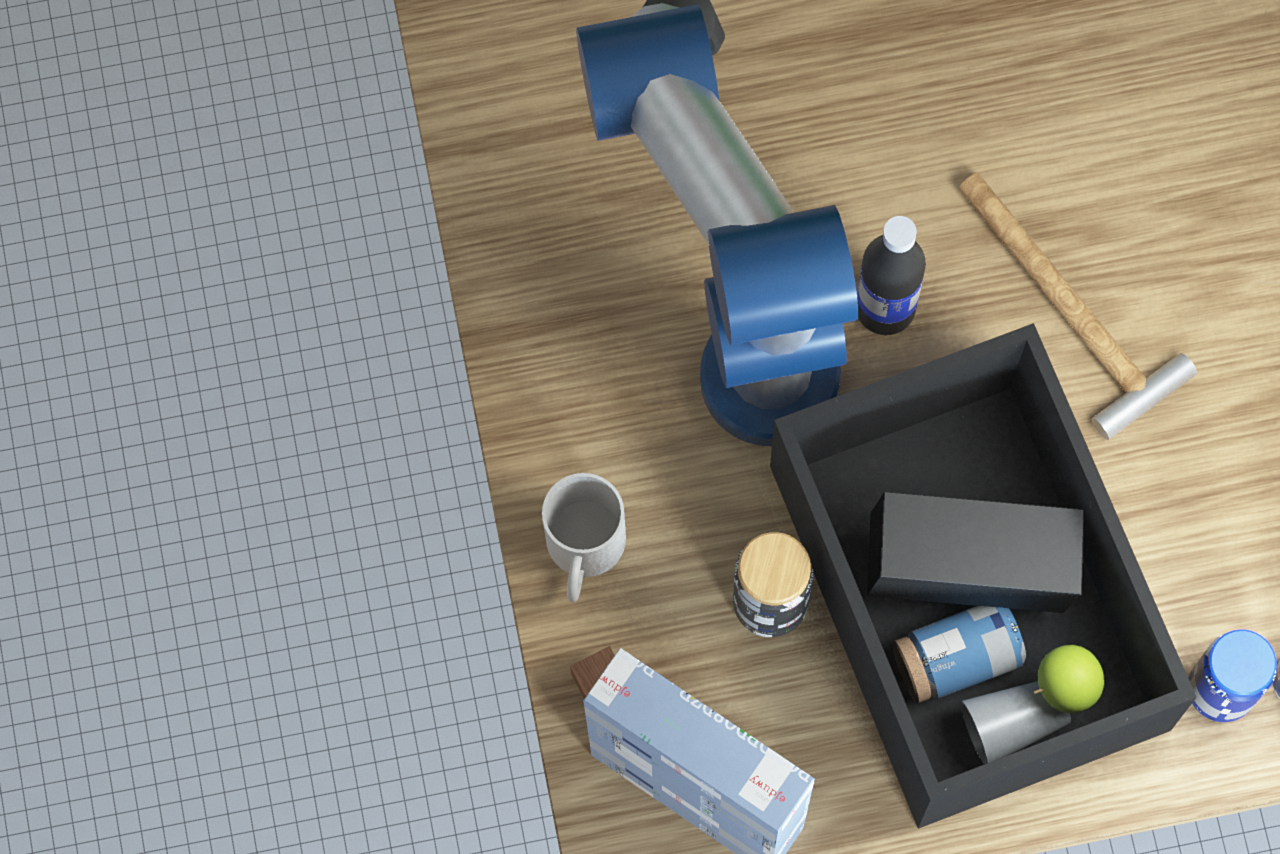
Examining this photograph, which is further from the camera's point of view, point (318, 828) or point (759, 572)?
point (318, 828)

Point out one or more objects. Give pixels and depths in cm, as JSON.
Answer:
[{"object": "box", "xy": [975, 552], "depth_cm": 317.6}, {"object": "bottle", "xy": [891, 278], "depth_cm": 323.0}]

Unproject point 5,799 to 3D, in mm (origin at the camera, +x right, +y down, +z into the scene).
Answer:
(-764, 449, 4141)

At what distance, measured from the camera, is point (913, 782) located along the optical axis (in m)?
3.158

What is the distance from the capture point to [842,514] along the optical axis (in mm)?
3330

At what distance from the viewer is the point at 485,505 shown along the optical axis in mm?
4230

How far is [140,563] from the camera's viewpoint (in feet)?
13.831

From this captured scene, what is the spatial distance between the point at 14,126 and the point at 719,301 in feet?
5.259

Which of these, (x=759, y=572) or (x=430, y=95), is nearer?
(x=759, y=572)

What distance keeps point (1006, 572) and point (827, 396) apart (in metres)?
0.275

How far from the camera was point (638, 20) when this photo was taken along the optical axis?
3.096 metres

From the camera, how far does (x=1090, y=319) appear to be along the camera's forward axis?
132.13 inches

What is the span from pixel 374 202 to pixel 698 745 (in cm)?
150.8

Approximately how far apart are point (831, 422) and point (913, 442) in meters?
0.157

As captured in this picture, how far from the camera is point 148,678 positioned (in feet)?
13.706

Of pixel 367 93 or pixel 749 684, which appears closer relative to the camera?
pixel 749 684

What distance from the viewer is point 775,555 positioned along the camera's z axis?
10.404 feet

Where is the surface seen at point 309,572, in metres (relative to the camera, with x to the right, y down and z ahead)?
(-0.405, 0.178, 4.210)
